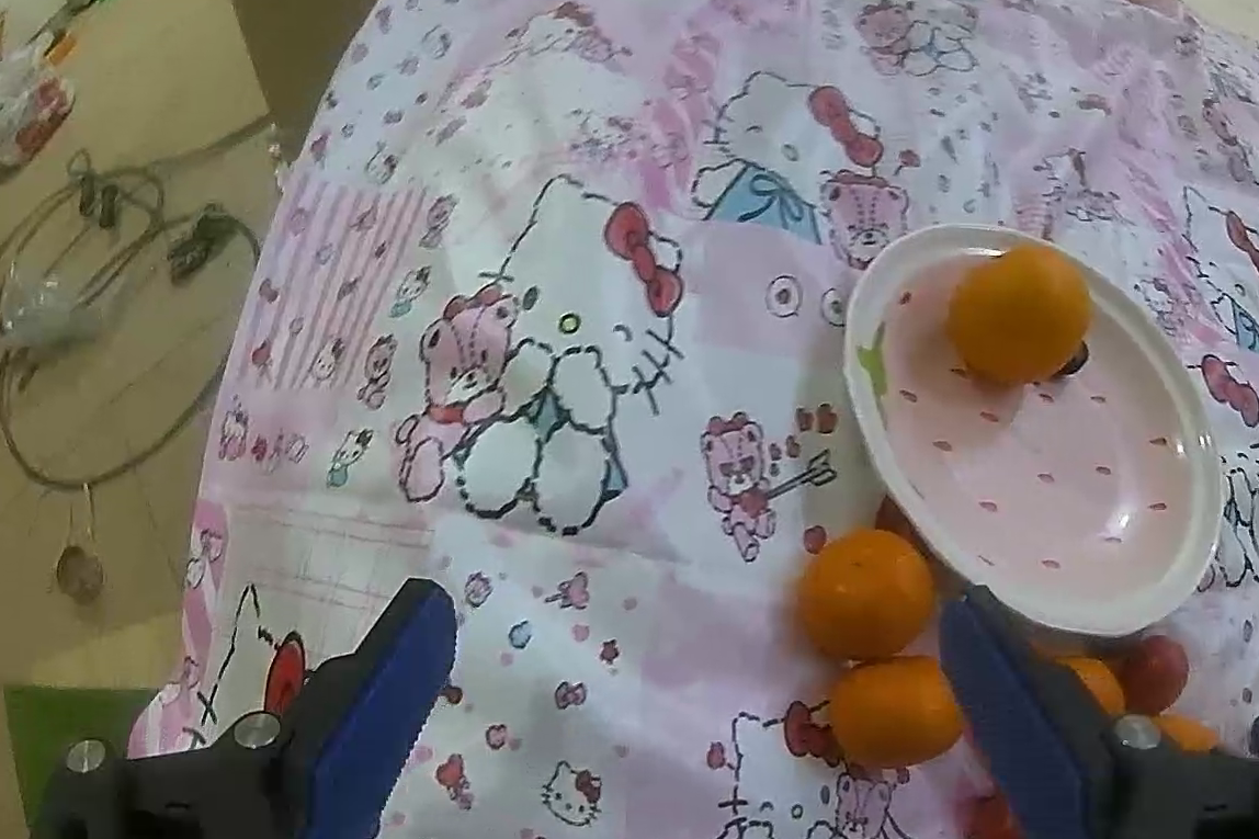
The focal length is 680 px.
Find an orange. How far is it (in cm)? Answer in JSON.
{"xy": [864, 598], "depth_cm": 19.8}
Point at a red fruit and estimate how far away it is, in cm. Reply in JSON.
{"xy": [993, 836], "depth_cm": 17.7}
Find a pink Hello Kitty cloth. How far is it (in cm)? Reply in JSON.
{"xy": [621, 137], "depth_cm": 27.7}
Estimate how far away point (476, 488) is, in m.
0.201
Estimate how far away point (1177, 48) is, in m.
0.434
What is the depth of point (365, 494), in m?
0.205
